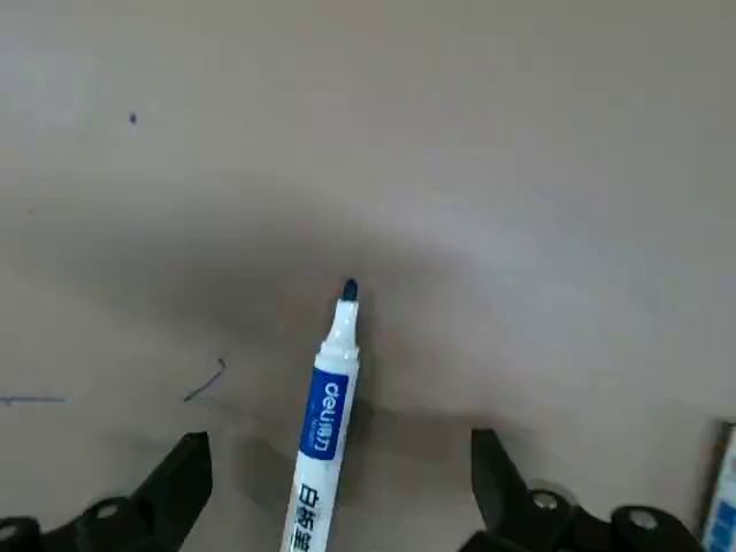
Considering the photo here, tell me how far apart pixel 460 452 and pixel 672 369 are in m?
0.077

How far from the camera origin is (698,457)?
0.487 ft

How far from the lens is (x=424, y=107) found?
15.3 centimetres

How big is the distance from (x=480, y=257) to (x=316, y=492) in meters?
0.095

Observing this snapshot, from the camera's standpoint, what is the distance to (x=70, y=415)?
0.158 m

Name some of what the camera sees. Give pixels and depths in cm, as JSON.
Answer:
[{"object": "marker", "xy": [327, 407], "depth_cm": 14.2}]

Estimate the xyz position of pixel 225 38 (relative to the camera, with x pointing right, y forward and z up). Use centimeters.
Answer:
(-5.1, 15.6, 8.4)

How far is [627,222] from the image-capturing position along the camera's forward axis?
0.490ft

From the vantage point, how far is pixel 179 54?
15.6 centimetres

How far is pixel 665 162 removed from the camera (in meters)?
0.149

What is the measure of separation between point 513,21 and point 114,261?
0.162m

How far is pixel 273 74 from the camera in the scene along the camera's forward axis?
15.5cm

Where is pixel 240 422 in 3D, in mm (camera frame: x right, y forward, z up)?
(-45, 156, -51)

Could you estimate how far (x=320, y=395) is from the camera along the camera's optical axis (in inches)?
5.59

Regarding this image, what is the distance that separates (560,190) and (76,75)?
0.575 feet
